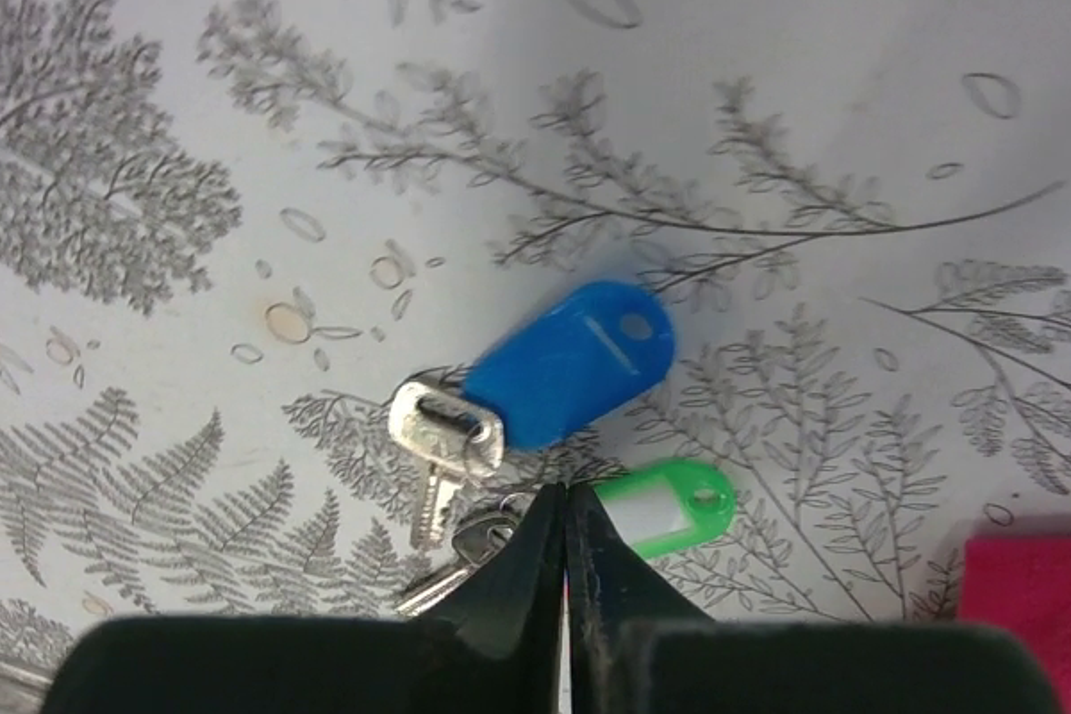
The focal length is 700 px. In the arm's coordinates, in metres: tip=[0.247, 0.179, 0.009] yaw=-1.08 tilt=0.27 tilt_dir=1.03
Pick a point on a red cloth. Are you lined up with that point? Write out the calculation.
Red cloth: pixel (1062, 591)
Spot straight below the gripper: (571, 481)
Gap right in the image ~ 0.096 m
Gap up in the image ~ -0.003 m
Image right, in the arm's axes = (cos(yaw), sin(yaw)) = (cos(-1.08), sin(-1.08)) = (0.471, -0.882)
Image up, in the arm's axes = (-sin(yaw), cos(yaw)) = (0.882, 0.471)
Move = gap right * image right + gap up * image up = 0.096 * (0.471, -0.882) + (-0.003) * (0.882, 0.471) = (0.043, -0.086) m
Target = tip + move = (0.247, 0.179) + (0.043, -0.086) = (0.290, 0.093) m
Length of the move = sqrt(0.043**2 + (-0.086)**2) = 0.096 m
Lined up (within 0.02 m)? 0.096 >= 0.02, so no
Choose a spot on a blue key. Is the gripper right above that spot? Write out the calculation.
Blue key: pixel (598, 347)
Spot straight below the gripper: (571, 481)
Gap right in the image ~ 0.006 m
Gap up in the image ~ 0.039 m
Image right, in the arm's axes = (cos(yaw), sin(yaw)) = (cos(-1.08), sin(-1.08)) = (0.471, -0.882)
Image up, in the arm's axes = (-sin(yaw), cos(yaw)) = (0.882, 0.471)
Move = gap right * image right + gap up * image up = 0.006 * (0.471, -0.882) + 0.039 * (0.882, 0.471) = (0.037, 0.013) m
Target = tip + move = (0.247, 0.179) + (0.037, 0.013) = (0.284, 0.192) m
Length of the move = sqrt(0.037**2 + 0.013**2) = 0.039 m
Lined up (within 0.02 m)? 0.039 >= 0.02, so no
